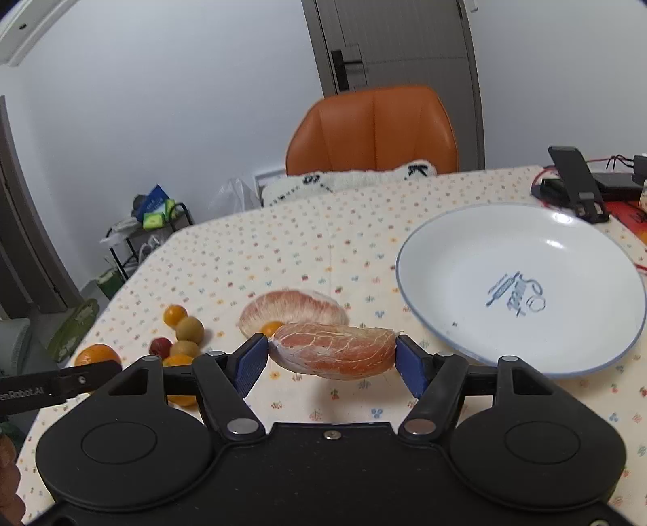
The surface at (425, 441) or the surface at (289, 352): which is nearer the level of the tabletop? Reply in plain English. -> The surface at (289, 352) is lower.
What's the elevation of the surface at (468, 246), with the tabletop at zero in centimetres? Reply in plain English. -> Its height is 1.6 centimeters.
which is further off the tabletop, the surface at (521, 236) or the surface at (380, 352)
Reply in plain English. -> It's the surface at (380, 352).
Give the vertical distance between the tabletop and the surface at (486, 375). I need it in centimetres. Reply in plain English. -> It's 8.5 centimeters up.
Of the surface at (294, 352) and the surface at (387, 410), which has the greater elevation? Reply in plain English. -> It's the surface at (294, 352).
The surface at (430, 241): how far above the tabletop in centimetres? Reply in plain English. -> Its height is 3.0 centimeters.
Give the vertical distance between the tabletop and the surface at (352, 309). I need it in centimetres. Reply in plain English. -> Its height is 0.0 centimeters.
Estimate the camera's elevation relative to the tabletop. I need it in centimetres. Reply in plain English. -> It's 16.6 centimeters up.
